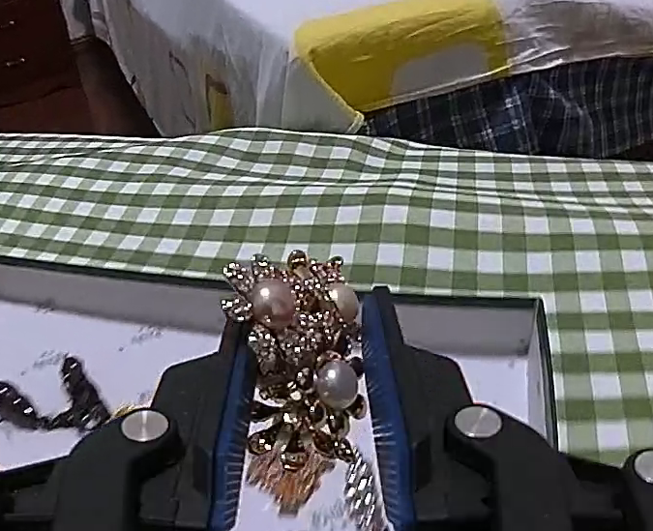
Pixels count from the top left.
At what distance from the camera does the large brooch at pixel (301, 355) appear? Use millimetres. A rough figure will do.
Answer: Approximately 115mm.
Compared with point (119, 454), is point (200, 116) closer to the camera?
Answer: No.
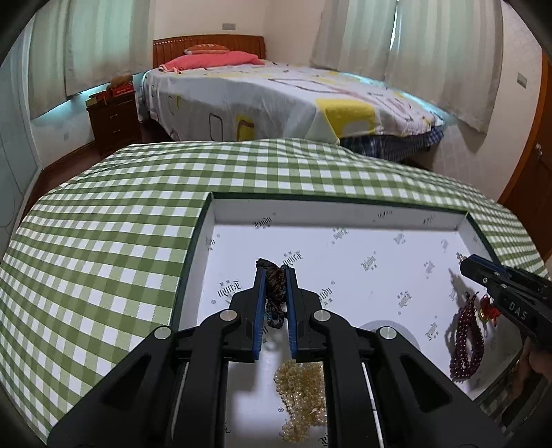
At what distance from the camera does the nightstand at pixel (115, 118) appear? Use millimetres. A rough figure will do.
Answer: Approximately 1243mm.
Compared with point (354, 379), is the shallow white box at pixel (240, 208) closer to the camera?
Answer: No.
